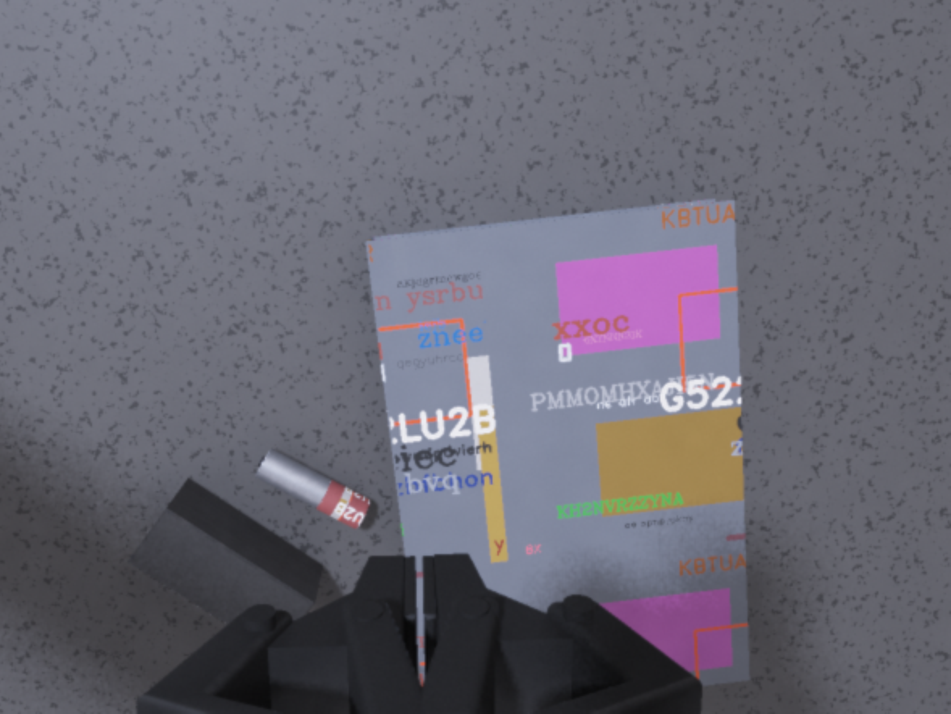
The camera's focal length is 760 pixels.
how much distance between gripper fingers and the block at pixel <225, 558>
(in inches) 8.1 in
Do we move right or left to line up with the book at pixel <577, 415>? Right
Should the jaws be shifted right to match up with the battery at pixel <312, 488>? No
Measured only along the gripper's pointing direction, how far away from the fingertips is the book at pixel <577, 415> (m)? 0.187 m
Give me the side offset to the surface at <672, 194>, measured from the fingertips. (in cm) Right: 11.0 cm
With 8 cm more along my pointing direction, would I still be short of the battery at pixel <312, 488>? Yes
